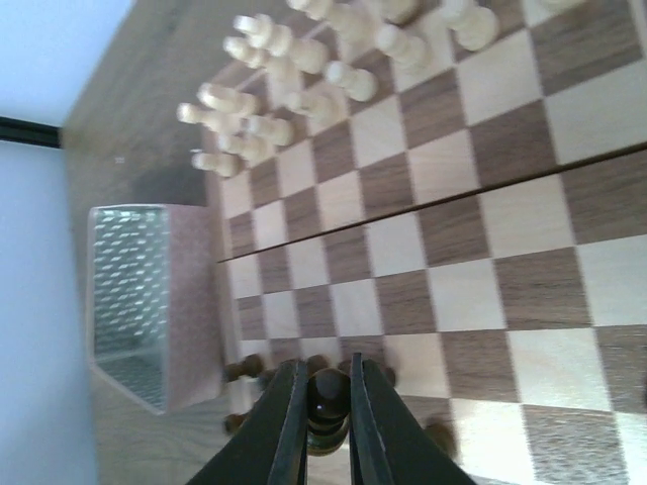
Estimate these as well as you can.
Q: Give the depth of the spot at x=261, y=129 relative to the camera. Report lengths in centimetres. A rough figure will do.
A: Roughly 23cm from the viewpoint.
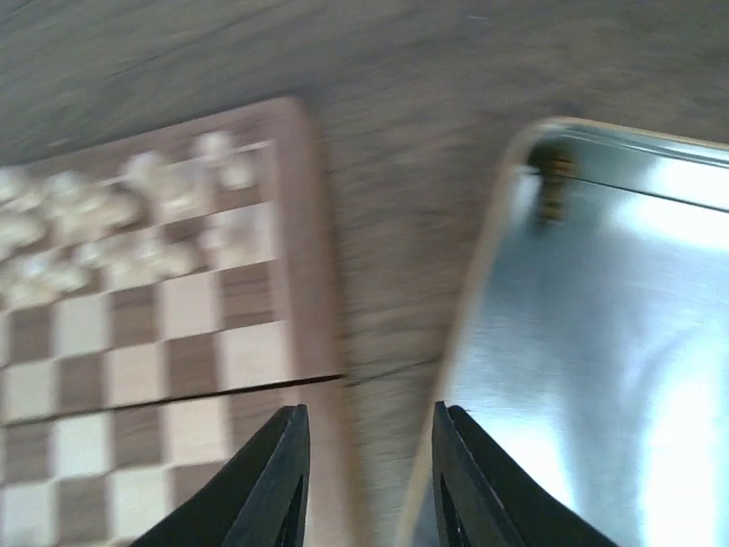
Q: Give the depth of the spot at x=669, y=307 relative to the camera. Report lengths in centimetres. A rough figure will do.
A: Roughly 20cm from the viewpoint.
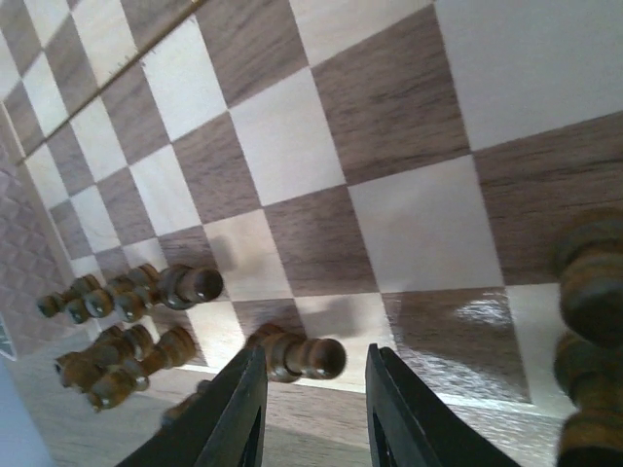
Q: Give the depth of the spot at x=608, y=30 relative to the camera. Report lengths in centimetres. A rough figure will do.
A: Roughly 6cm from the viewpoint.
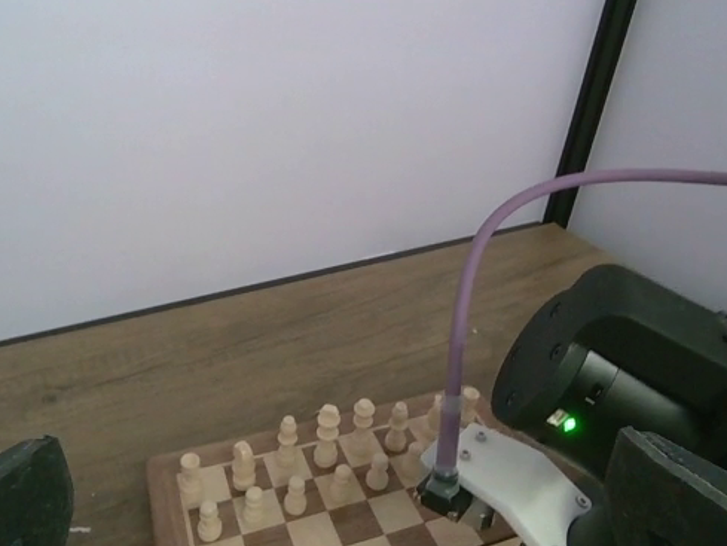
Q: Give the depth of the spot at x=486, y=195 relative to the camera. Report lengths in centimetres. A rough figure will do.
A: Roughly 87cm from the viewpoint.
